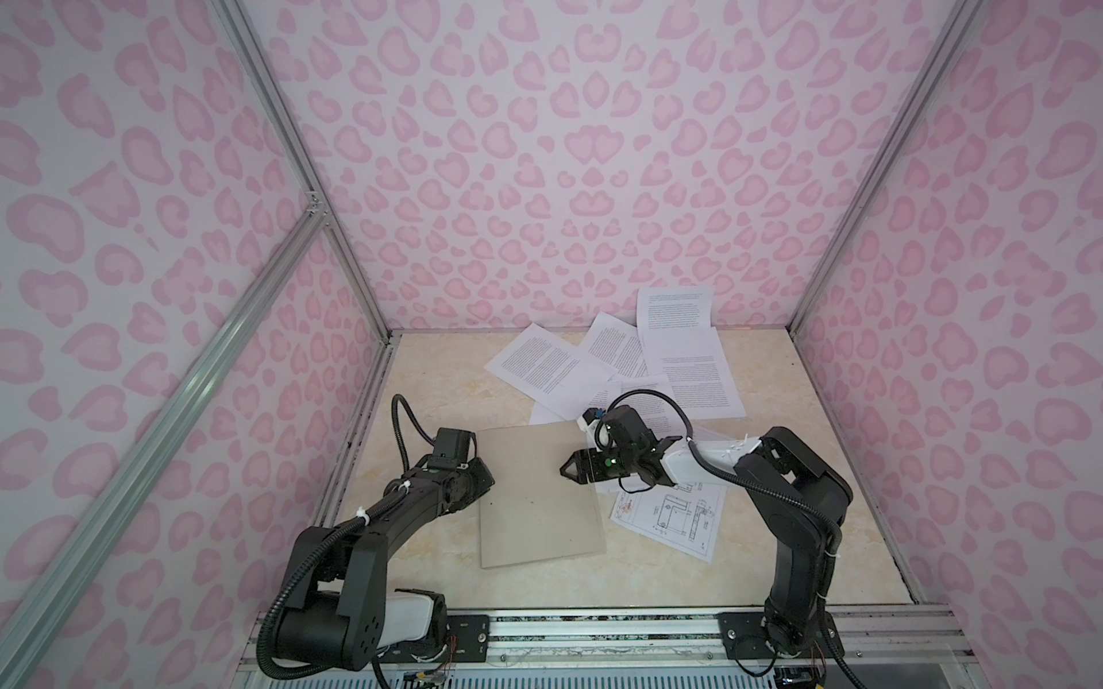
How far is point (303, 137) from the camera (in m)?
0.857
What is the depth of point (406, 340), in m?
1.231
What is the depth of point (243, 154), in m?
0.743
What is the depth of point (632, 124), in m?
0.861
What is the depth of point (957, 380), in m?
0.763
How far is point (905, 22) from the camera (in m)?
0.729
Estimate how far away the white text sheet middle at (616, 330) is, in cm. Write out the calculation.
Physical size ≈ 14.0 cm
Opposite edges: (591, 325), (640, 335)
Size in pixels = √((640 - 591)² + (335 - 325)²) = 50 px
Focal length ≈ 430 px
Depth = focal length · physical size / size in pixels = 430 · 14.0 / 50 = 120.4 cm
